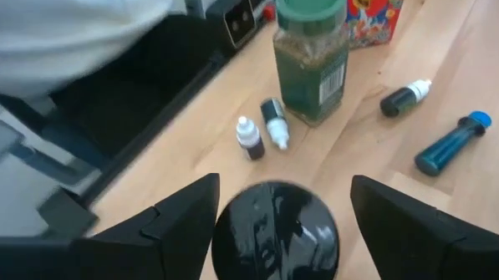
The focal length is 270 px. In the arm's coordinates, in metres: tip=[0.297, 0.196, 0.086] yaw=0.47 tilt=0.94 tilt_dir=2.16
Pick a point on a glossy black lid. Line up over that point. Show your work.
Glossy black lid: at (276, 231)
Where the gripper would land: (302, 239)
Offset right in the picture ~ -0.006 m
Offset up in the picture ~ -0.021 m, ignoring height (the point only appears above the landing spot because of the viewpoint)
Picture right, in the arm's axes = (cos(yaw), sin(yaw)) = (cos(0.47), sin(0.47)) = (0.892, 0.453)
Picture up, in the arm's axes = (-sin(yaw), cos(yaw)) = (-0.453, 0.892)
Move = offset right * picture right + offset up * picture up = -0.006 * (0.892, 0.453) + (-0.021) * (-0.453, 0.892) = (0.004, -0.021) m
Target = tip + move = (0.297, 0.196) + (0.004, -0.021) = (0.301, 0.175) m
Length of the move = sqrt(0.004**2 + (-0.021)**2) = 0.021 m
Lined up to begin with (within 0.02 m)? 0.021 >= 0.02, so no
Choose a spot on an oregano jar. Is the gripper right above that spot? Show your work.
Oregano jar: at (311, 53)
Where the gripper would land: (302, 239)
Offset right in the picture ~ 0.016 m
Offset up in the picture ~ 0.098 m
Picture right, in the arm's axes = (cos(yaw), sin(yaw)) = (cos(0.47), sin(0.47)) = (0.892, 0.453)
Picture up, in the arm's axes = (-sin(yaw), cos(yaw)) = (-0.453, 0.892)
Move = offset right * picture right + offset up * picture up = 0.016 * (0.892, 0.453) + 0.098 * (-0.453, 0.892) = (-0.030, 0.095) m
Target = tip + move = (0.297, 0.196) + (-0.030, 0.095) = (0.267, 0.291) m
Length of the move = sqrt((-0.030)**2 + 0.095**2) = 0.100 m
Lined up (within 0.02 m)? 0.100 >= 0.02, so no
